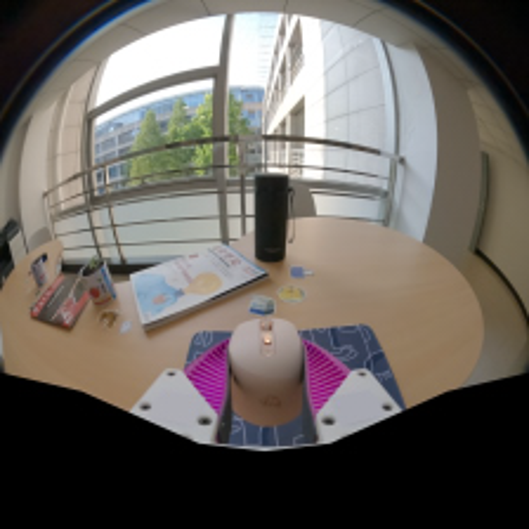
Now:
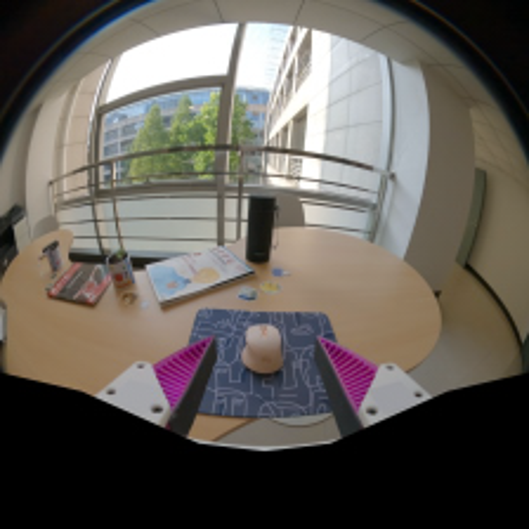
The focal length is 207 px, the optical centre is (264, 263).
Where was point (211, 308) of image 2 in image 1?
[211, 330]
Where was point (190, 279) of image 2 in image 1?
[183, 290]
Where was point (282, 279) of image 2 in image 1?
[304, 282]
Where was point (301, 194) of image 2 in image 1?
[306, 184]
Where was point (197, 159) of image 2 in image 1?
[194, 156]
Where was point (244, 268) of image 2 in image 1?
[254, 270]
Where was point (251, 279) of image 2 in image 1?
[265, 285]
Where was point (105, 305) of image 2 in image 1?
[81, 328]
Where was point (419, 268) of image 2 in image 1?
[436, 256]
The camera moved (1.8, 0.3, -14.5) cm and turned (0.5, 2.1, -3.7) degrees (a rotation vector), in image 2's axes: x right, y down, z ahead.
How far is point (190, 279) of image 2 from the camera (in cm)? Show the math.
Same point in image 1: (183, 290)
Lens distortion: too large to triangulate
Depth: about 53.5 cm
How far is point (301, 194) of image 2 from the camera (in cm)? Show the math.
Same point in image 1: (306, 184)
Lens distortion: too large to triangulate
Depth: about 180.7 cm
